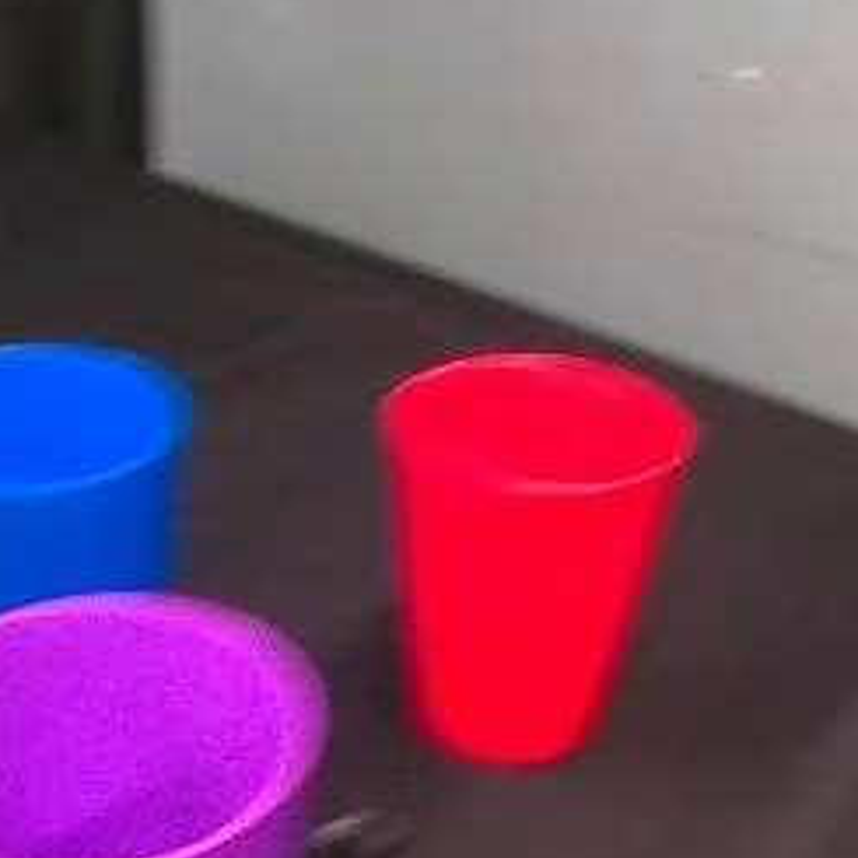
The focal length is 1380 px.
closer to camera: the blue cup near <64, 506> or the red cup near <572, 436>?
The blue cup.
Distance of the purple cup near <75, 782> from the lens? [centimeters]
23.7 centimeters.
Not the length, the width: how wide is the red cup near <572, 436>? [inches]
2.2 inches.
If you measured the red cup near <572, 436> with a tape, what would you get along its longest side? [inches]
3.8 inches.
